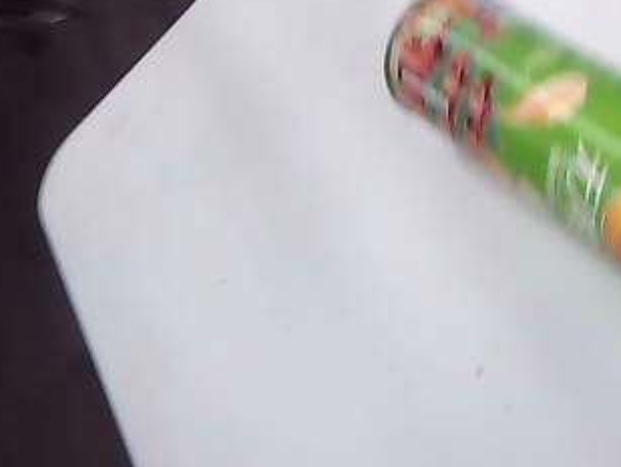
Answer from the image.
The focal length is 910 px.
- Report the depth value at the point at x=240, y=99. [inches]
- Relative to the camera, the point at x=240, y=99 sits at a depth of 22.5 inches.
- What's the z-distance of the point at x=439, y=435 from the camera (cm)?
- The point at x=439, y=435 has a depth from the camera of 39.4 centimetres.
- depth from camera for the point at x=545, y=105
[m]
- The distance from the camera to the point at x=545, y=105 is 0.346 metres.
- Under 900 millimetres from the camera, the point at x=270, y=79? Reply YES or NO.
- YES.
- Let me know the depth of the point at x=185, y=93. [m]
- Along the camera's viewing axis, the point at x=185, y=93 is 0.609 metres out.
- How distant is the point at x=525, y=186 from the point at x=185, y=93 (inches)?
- Going straight from the point at x=185, y=93 to the point at x=525, y=186 covers 11.9 inches.
